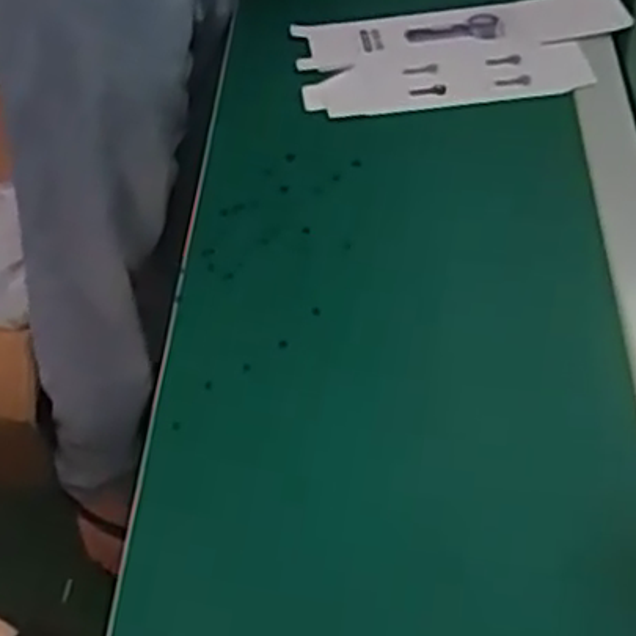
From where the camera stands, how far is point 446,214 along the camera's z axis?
758 millimetres

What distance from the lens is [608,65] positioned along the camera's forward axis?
34.19 inches

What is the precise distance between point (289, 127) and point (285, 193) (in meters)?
0.08

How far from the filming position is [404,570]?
66.0 centimetres

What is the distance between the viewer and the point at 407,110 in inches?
33.22

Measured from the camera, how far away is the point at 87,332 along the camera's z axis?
116.8 centimetres

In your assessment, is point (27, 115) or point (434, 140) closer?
point (434, 140)

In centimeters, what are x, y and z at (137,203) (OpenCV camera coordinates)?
(-18.0, -11.4, 99.3)

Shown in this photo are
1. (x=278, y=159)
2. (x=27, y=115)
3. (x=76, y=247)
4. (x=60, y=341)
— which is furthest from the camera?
(x=60, y=341)

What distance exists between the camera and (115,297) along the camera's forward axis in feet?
3.62

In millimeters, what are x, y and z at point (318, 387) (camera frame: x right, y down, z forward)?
(-1, 44, 675)

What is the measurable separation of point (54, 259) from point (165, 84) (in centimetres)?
29.0

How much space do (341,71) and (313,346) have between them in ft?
0.96

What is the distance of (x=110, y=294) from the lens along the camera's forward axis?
1102mm

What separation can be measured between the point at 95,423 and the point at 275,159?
1.943 feet

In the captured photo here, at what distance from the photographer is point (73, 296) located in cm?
113.8

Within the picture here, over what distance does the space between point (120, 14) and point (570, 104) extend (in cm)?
39.2

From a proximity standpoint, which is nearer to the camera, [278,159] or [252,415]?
[252,415]

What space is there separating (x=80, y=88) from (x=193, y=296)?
0.32m

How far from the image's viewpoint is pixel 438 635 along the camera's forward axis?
2.177 feet

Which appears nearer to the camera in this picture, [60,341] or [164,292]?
[164,292]

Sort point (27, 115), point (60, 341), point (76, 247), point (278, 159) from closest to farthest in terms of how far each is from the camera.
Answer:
point (278, 159) → point (27, 115) → point (76, 247) → point (60, 341)

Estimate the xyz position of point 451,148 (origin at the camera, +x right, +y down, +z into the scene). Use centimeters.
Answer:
(10.5, -13.6, 81.0)
